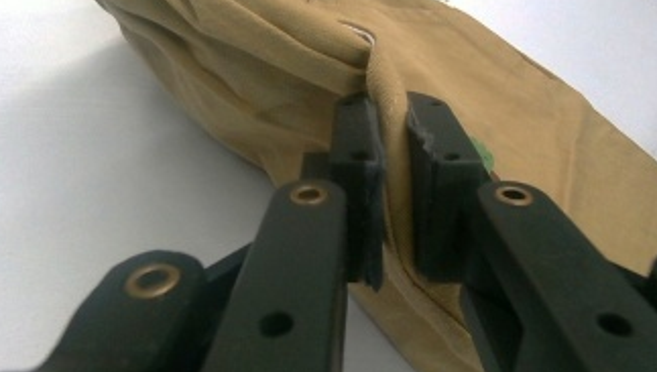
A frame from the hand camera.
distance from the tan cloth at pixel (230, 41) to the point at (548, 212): 94 mm
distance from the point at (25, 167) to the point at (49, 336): 63 mm
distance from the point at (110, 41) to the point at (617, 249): 276 mm
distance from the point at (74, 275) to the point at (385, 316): 110 mm
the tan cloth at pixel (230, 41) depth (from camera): 124 mm
